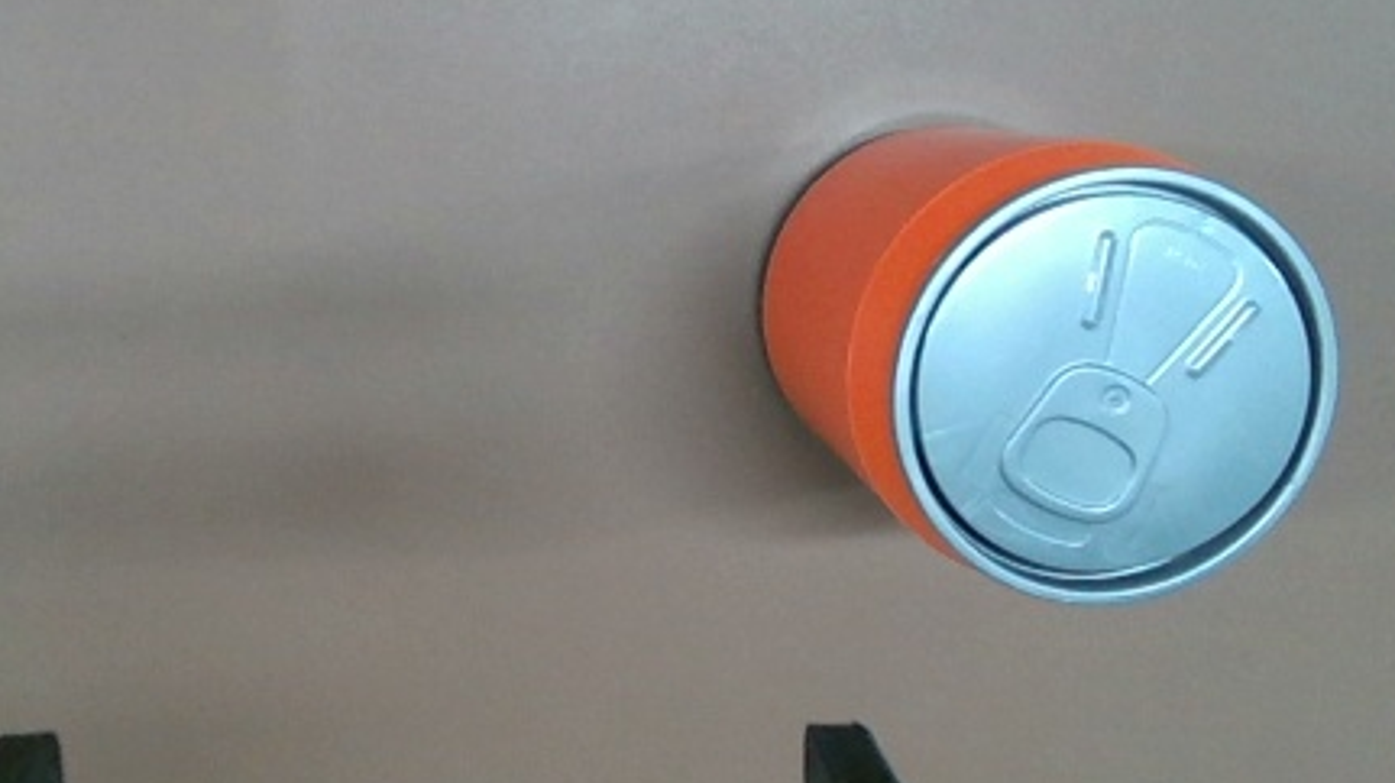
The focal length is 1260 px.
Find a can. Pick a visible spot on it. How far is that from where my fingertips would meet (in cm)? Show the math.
Where the fingertips would meet: pixel (436, 745), depth ≈ 16.4 cm
Can: pixel (1063, 347), depth ≈ 45.8 cm
Forward = object depth - fingertip depth = 45.8 - 16.4 = 29.4 cm
Right of the fingertips ≈ 21.0 cm
Down from the fingertips ≈ -3.8 cm
Total distance = sqrt(forward^2 + right^2 + down^2) = sqrt(29.4^2 + 21.0^2 + (-3.8)^2) = 36.3 cm
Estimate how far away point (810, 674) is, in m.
0.693
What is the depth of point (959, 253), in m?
0.455
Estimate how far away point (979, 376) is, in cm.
46.1
